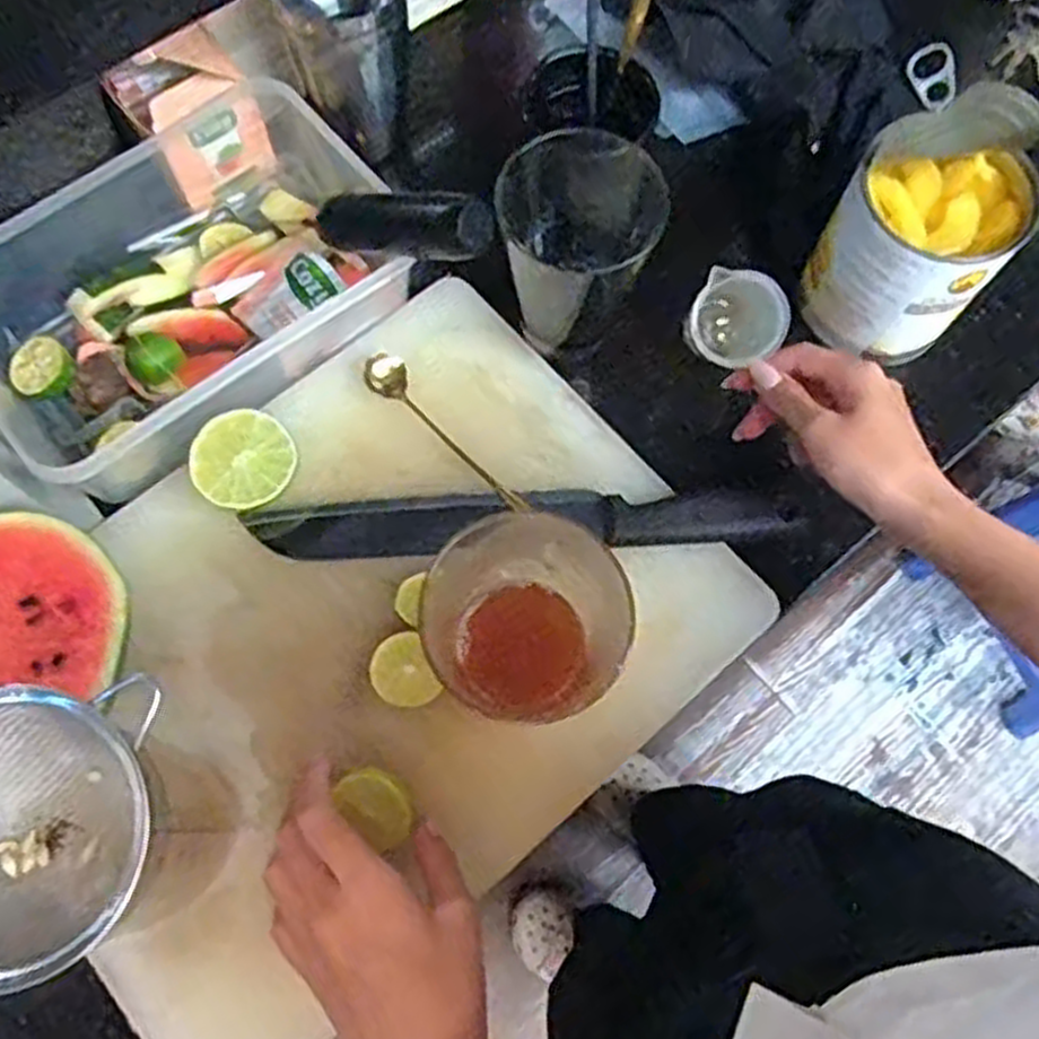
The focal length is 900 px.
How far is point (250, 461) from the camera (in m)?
0.502
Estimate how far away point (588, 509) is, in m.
0.516
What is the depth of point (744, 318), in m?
0.500
